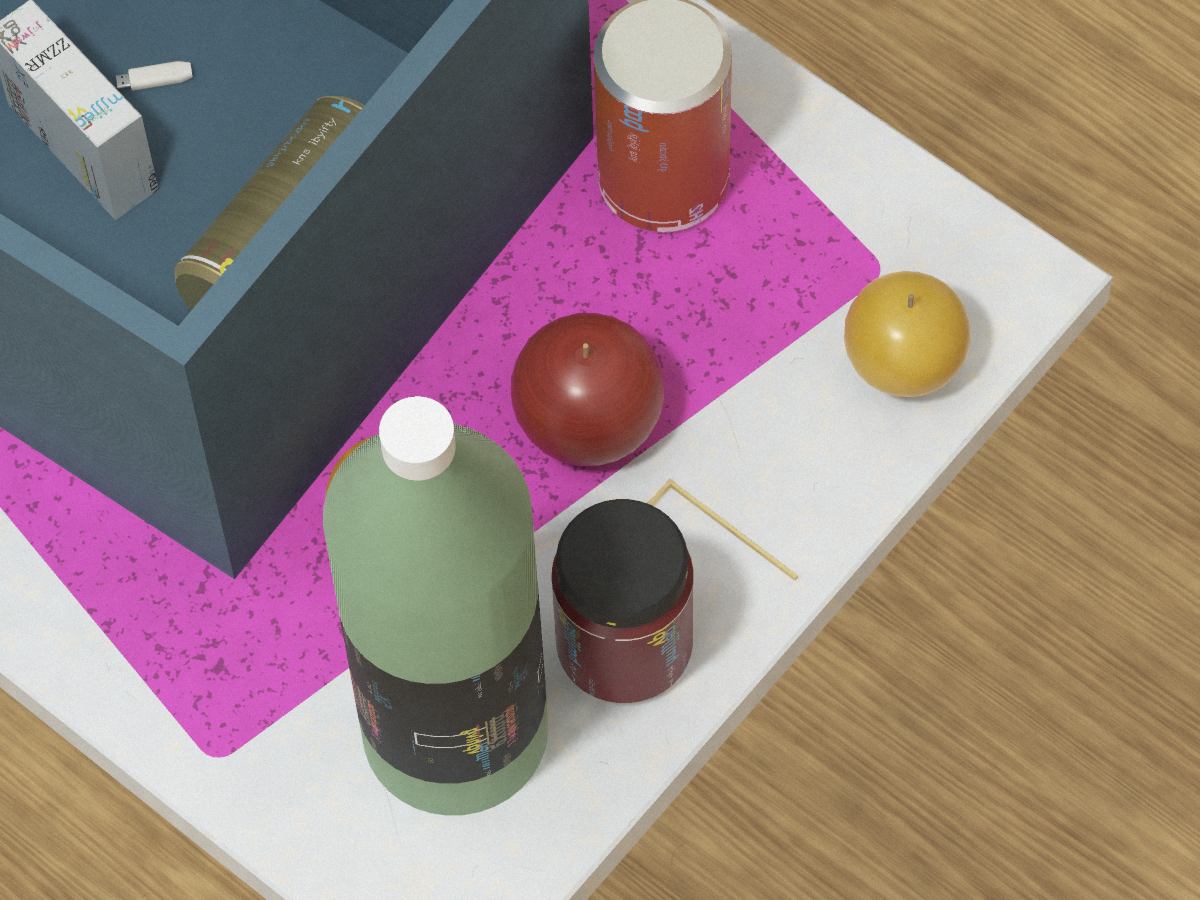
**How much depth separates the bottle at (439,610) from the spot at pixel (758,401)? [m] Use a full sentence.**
The spot at pixel (758,401) sits deeper in the scene than the bottle at (439,610), by 0.30 meters.

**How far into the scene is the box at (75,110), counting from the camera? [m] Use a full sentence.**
The distance from the camera to the box at (75,110) is 1.96 meters.

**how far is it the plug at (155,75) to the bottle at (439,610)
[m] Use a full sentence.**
The straight-line distance between the plug at (155,75) and the bottle at (439,610) is 0.49 meters.

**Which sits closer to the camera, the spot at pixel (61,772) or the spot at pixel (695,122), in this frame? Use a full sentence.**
For the spot at pixel (61,772) versus the spot at pixel (695,122), closer to the camera is the spot at pixel (695,122).

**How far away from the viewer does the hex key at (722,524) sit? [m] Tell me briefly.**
The depth of the hex key at (722,524) is 1.94 meters.

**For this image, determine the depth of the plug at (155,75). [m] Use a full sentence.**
Along the camera's viewing axis, the plug at (155,75) is 2.05 meters out.

